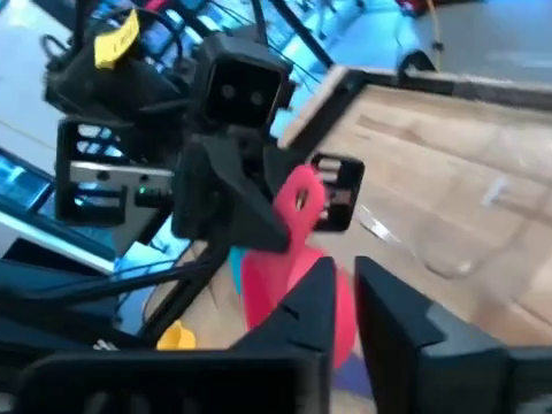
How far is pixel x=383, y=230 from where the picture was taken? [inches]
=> 20.9
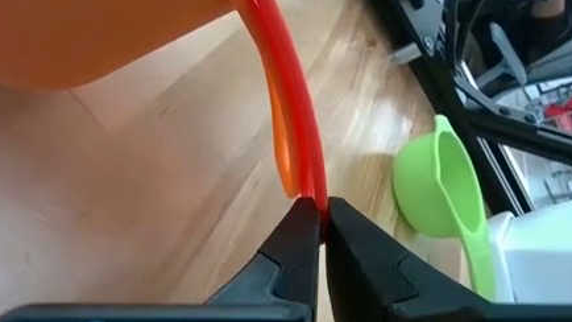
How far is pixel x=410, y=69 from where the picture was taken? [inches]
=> 13.5
